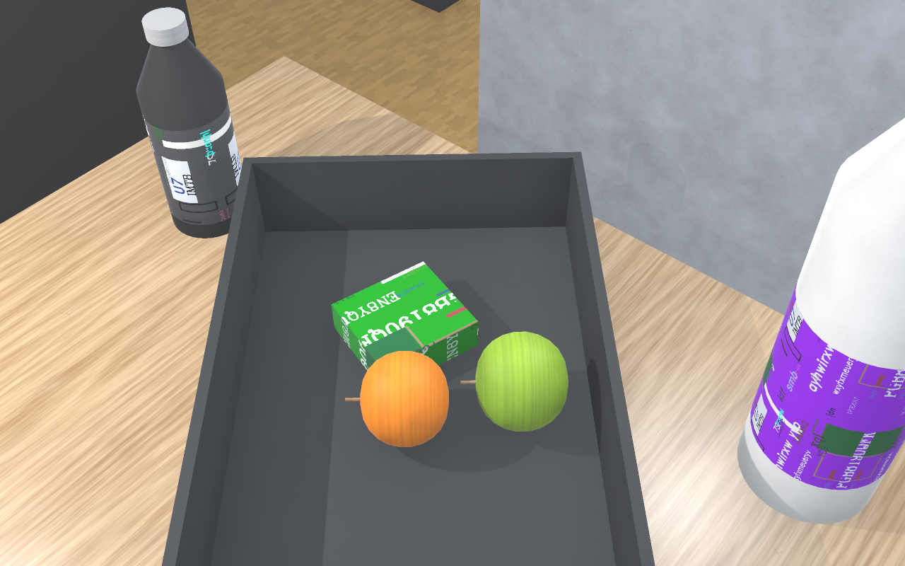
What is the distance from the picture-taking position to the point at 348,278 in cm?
75.6

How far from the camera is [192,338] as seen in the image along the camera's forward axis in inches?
28.29

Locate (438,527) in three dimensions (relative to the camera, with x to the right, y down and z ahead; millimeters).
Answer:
(-9, 153, 607)

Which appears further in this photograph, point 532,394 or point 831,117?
point 831,117

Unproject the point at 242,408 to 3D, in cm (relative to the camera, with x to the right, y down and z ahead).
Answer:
(-14.5, 8.7, 67.1)

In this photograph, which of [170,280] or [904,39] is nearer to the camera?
[170,280]

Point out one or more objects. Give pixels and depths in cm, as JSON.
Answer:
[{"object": "box", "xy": [406, 318], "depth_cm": 69.0}]

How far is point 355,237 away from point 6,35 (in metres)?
0.415

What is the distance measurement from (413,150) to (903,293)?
0.494 meters

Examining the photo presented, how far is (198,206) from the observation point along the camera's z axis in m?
0.767

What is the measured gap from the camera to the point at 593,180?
1274mm

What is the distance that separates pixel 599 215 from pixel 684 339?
60.3 centimetres

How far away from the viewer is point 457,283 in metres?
0.752

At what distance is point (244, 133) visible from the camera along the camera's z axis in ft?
2.914

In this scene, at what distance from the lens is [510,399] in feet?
2.015

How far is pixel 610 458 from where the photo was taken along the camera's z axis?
600 mm

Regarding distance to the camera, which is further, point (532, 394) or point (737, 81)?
point (737, 81)

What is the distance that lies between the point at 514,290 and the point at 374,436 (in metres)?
0.168
